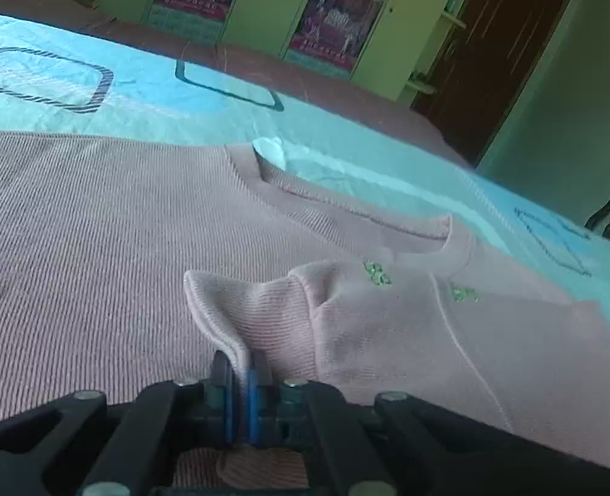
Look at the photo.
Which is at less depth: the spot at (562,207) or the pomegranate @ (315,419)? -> Not visible.
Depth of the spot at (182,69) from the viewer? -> 1.3 feet.
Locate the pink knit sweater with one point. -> (39,258)
